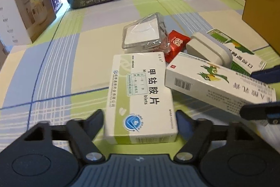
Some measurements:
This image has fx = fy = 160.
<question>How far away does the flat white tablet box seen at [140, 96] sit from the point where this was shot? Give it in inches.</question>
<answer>About 6.6 in.</answer>
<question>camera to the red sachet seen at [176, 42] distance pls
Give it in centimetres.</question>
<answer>23.7 cm, roughly.</answer>
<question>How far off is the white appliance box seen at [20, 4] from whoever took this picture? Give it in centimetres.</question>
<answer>Looks like 24.3 cm.</answer>
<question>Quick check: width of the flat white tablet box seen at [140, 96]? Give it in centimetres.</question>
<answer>Probably around 7.0 cm.</answer>
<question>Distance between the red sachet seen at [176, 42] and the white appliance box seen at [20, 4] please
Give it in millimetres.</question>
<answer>About 341 mm apart.</answer>
